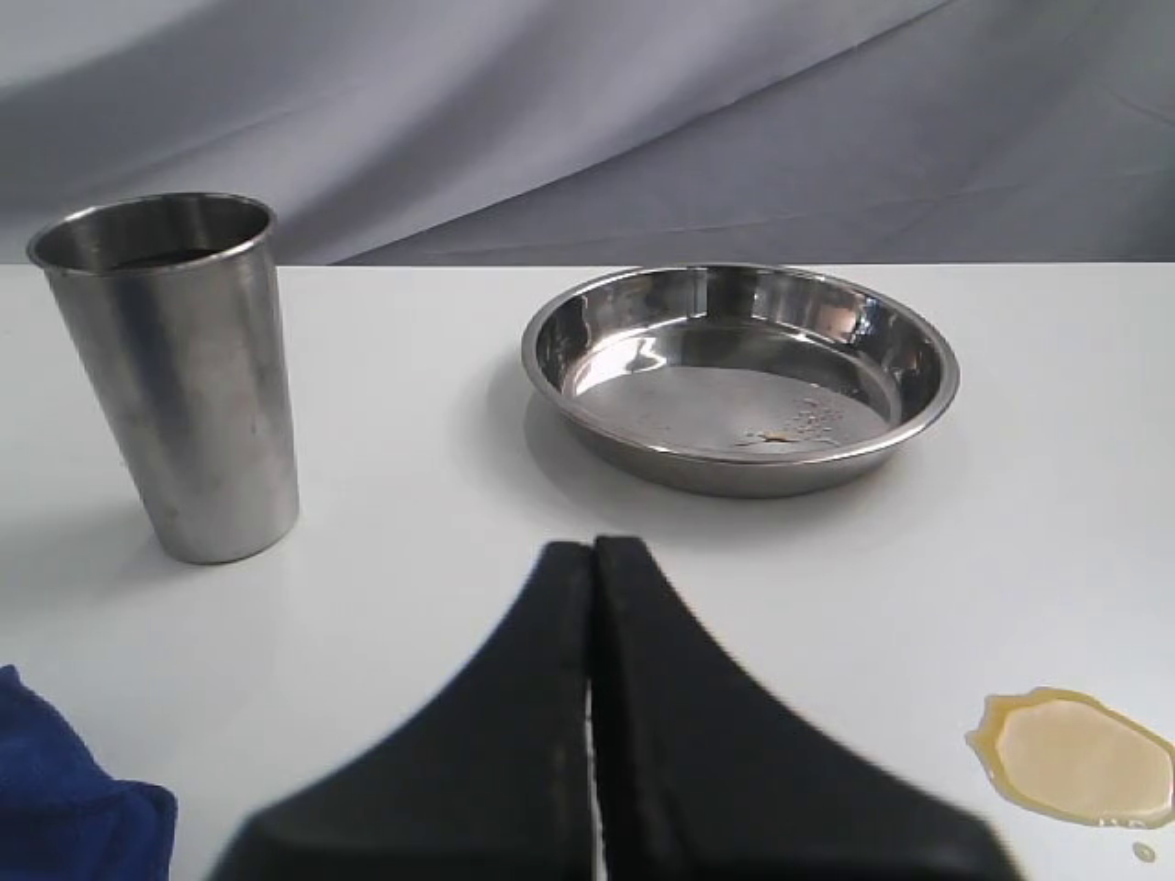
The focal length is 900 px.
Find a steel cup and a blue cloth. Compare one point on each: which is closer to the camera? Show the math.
Steel cup: at (177, 375), depth ≈ 33.5 cm
Blue cloth: at (65, 801), depth ≈ 26.5 cm
Comparison: 26.5 < 33.5
Closer: blue cloth
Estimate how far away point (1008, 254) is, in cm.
100.8
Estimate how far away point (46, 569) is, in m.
0.399
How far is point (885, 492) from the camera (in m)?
0.433
